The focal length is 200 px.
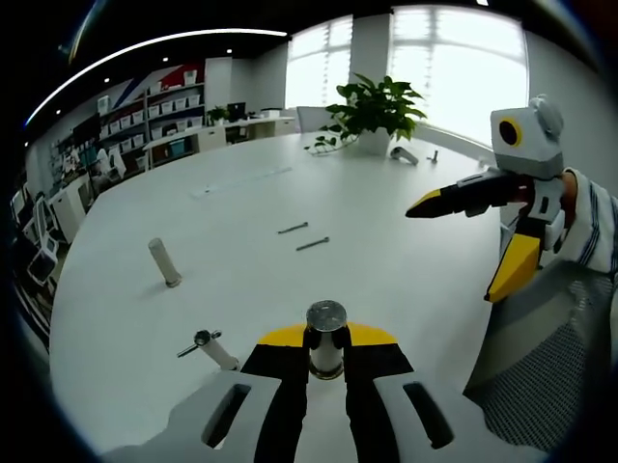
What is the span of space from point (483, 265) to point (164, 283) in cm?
49.1

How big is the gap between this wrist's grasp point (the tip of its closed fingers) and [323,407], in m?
0.082

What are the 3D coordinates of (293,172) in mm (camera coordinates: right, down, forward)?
(-84, -180, 551)

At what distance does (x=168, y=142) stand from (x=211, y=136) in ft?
8.188

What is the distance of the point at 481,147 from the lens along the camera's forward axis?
60.40 inches

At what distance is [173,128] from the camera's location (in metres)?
3.330

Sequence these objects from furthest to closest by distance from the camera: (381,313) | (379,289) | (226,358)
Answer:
(379,289) > (381,313) > (226,358)

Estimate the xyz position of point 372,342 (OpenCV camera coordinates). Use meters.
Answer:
(0.023, 0.050, 0.084)

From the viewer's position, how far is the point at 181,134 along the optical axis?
7.011 feet

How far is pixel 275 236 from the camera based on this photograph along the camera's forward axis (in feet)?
1.004

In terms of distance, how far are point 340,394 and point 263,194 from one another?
1.305ft

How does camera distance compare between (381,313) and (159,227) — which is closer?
(381,313)

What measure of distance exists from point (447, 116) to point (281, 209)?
2.384 m

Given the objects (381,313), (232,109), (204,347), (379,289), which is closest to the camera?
(204,347)

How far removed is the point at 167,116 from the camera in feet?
10.094

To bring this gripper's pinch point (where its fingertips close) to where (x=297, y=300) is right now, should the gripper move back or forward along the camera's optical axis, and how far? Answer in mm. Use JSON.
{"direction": "forward", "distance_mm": 99}

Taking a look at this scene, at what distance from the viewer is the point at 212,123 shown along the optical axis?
2.612m

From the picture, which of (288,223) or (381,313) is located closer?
(381,313)

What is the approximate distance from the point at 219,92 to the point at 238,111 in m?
1.907

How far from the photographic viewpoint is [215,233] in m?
0.303

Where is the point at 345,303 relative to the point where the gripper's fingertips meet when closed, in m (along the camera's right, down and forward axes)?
(0.021, 0.015, 0.098)

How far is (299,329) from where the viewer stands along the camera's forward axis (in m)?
0.098

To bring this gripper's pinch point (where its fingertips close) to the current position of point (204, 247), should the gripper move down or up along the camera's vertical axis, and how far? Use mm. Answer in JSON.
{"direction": "up", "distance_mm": 41}

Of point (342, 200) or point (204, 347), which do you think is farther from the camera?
point (342, 200)

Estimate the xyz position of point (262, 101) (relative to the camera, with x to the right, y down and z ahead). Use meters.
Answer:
(-1.531, -3.387, 4.168)

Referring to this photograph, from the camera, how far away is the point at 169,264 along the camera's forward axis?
196 millimetres

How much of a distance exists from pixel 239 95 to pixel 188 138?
179.8 cm
